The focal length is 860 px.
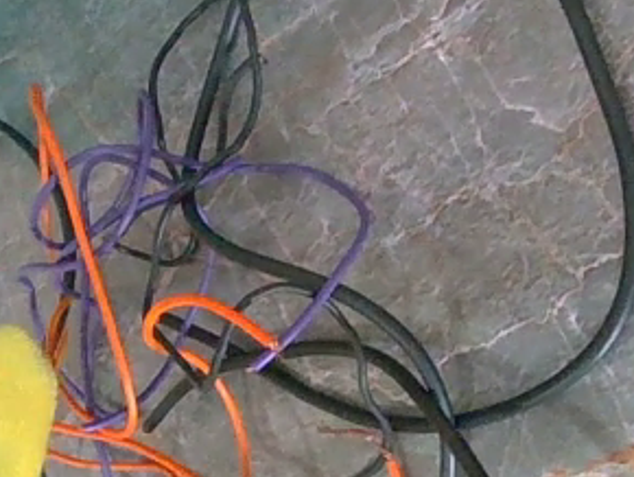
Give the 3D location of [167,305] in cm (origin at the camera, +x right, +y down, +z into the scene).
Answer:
(-3.4, 1.5, 19.7)

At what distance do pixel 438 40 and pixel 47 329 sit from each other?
6.09 inches

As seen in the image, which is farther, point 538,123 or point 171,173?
point 171,173

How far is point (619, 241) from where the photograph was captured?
14.1 centimetres

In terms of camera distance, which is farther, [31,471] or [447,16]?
[447,16]

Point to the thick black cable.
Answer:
(628, 165)

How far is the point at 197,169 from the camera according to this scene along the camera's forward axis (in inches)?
7.88

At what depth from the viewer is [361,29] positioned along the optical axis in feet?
0.566

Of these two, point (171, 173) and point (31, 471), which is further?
point (171, 173)

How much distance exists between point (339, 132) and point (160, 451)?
0.102 metres

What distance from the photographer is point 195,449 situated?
0.217m

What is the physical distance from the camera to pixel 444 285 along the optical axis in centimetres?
16.4

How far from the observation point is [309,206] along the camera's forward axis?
0.185 metres

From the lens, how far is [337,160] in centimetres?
17.9

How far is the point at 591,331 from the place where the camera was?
145 mm

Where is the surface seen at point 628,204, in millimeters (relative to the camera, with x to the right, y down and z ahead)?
(51, -6, 138)

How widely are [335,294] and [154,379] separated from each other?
73 mm

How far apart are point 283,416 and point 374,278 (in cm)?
4.3
